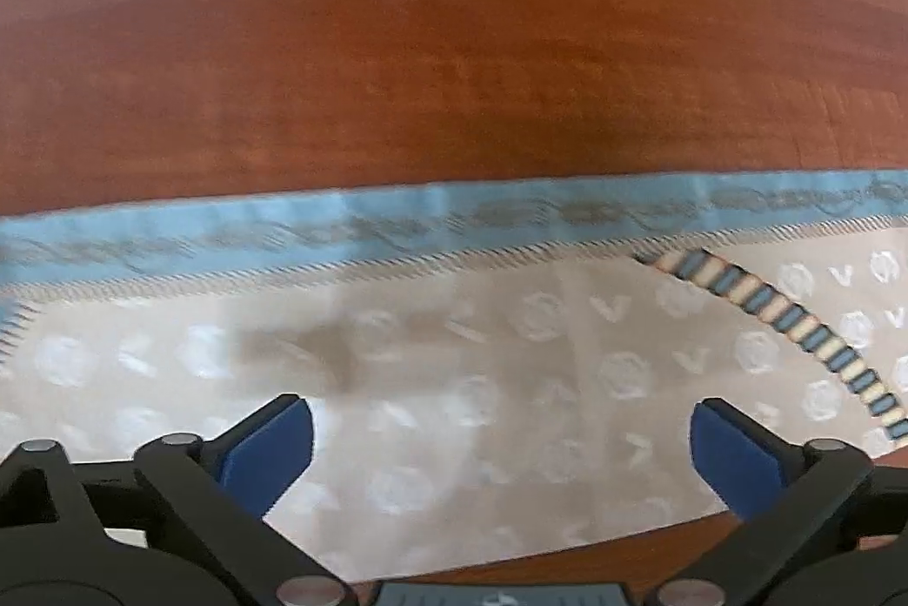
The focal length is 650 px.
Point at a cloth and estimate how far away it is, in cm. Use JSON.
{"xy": [503, 381], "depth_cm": 20.7}
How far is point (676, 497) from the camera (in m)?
0.21
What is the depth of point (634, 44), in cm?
25.9
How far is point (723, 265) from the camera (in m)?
0.24
